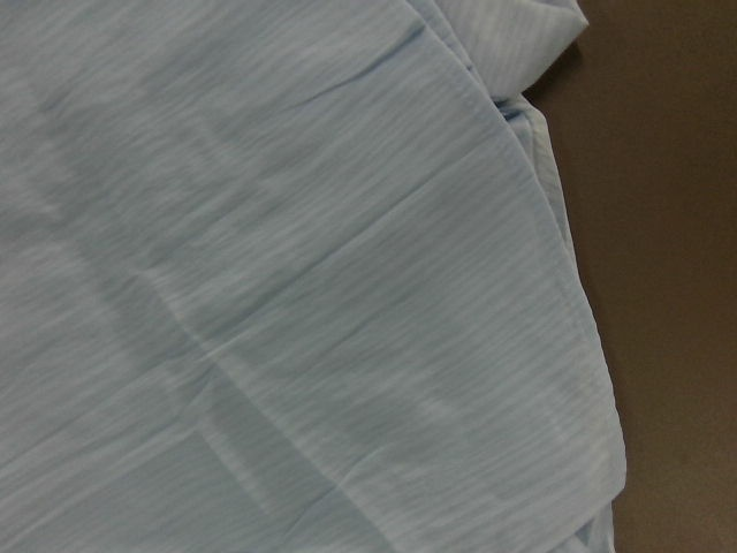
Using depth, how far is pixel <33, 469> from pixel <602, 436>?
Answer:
0.246 m
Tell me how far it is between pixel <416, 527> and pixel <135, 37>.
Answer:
0.242 m
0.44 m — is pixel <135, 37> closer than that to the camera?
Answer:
yes
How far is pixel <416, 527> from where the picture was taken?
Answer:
0.225 m
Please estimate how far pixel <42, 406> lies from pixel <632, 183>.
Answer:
0.270 m
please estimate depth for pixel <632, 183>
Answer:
0.217 m
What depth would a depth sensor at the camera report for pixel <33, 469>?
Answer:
0.234 m
